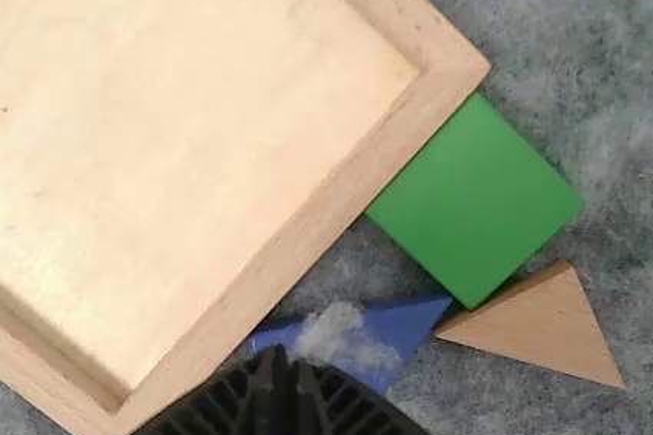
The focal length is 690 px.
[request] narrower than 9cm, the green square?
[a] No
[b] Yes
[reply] [b]
